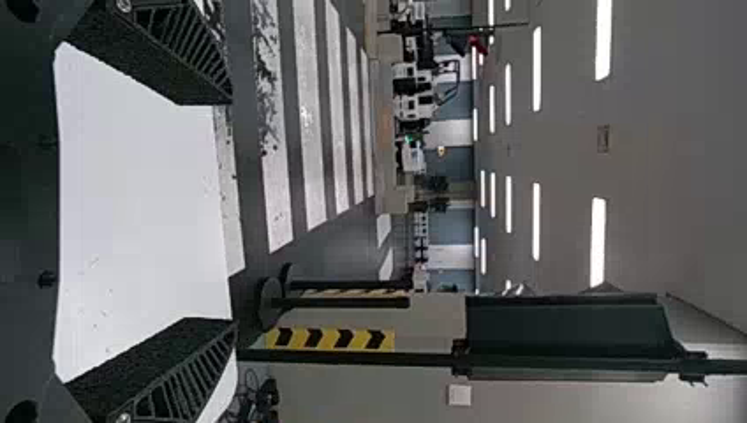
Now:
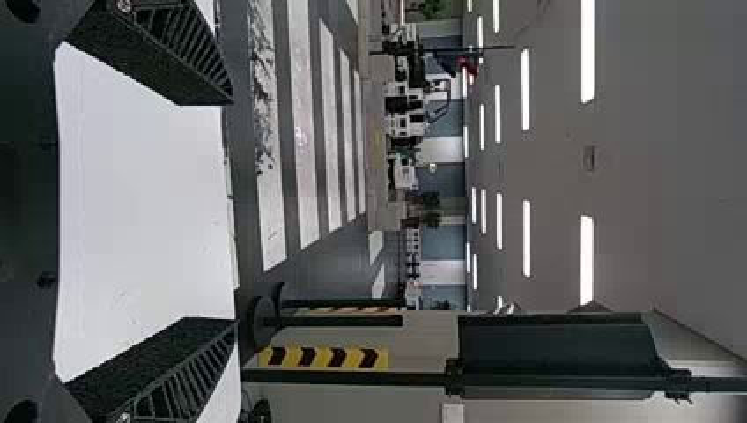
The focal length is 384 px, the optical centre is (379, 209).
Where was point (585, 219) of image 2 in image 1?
[598, 201]
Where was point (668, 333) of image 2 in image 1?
[683, 316]
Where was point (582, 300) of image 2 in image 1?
[592, 281]
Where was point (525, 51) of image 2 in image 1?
[538, 29]
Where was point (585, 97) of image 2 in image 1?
[600, 75]
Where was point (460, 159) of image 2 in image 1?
[469, 142]
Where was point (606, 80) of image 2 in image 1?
[624, 56]
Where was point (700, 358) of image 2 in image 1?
[716, 341]
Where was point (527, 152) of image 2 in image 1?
[539, 133]
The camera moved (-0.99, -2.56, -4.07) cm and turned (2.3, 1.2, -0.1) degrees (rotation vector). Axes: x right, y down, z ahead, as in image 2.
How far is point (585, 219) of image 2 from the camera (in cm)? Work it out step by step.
In image 1: (598, 201)
Lens distortion: small
Without the rotation = (598, 201) rotated by (-2.3, -1.2, 0.1) degrees = (587, 217)
Disparity in x = 587 − 585 = 2 px, too small to triangulate
Estimated depth ≈ 390.7 cm
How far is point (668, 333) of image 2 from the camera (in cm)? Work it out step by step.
In image 1: (683, 316)
Lens distortion: small
Without the rotation = (683, 316) rotated by (-2.3, -1.2, 0.1) degrees = (673, 331)
Disparity in x = 673 − 668 = 5 px, too small to triangulate
Estimated depth ≈ 236.5 cm
